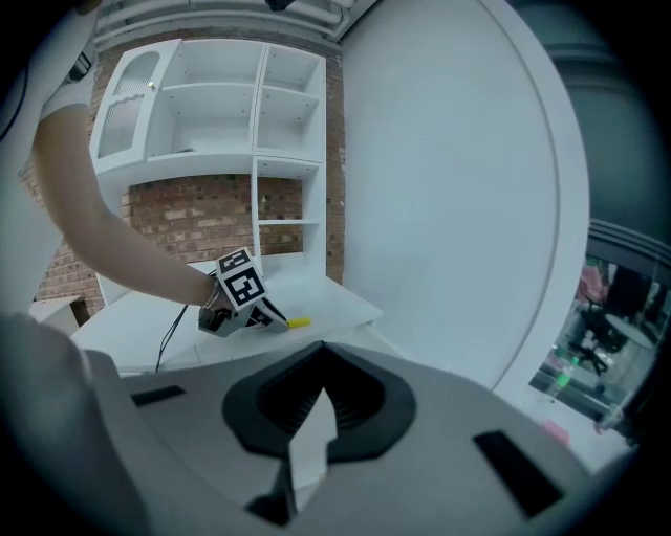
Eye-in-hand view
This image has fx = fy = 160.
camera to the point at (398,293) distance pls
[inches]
29.0 inches.

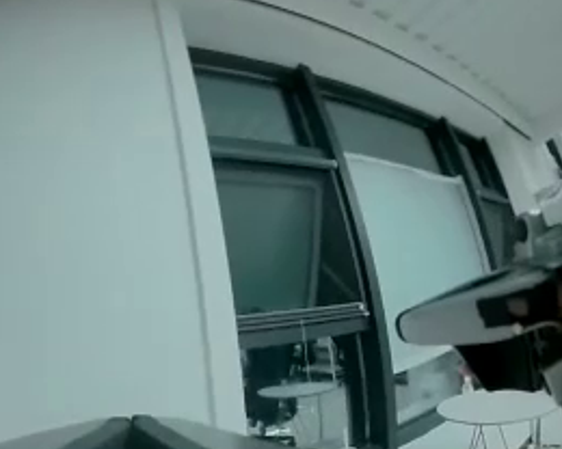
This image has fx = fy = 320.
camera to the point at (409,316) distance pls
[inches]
9.5 inches.

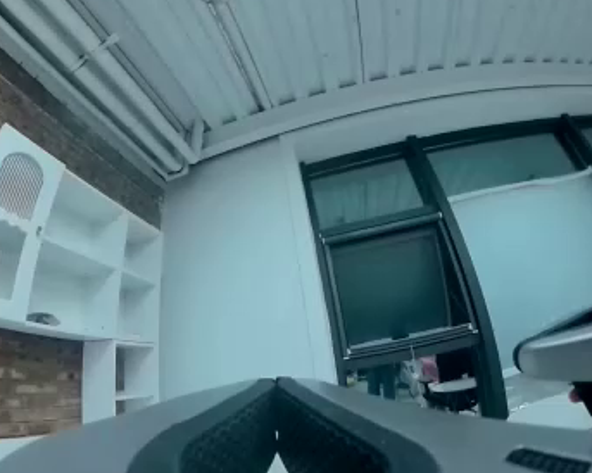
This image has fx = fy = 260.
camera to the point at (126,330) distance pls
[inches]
46.1 inches.

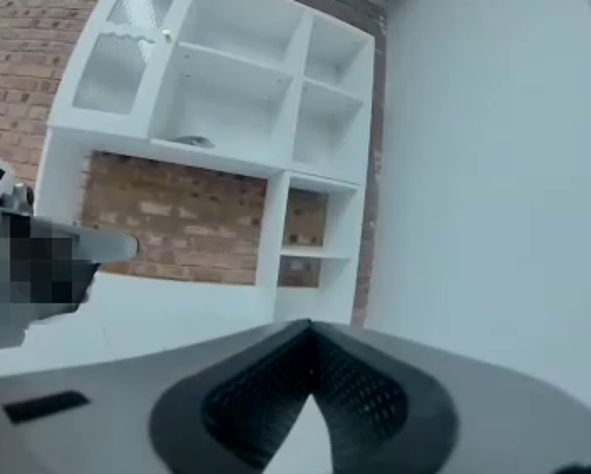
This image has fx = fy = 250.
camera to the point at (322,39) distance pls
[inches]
33.1 inches.

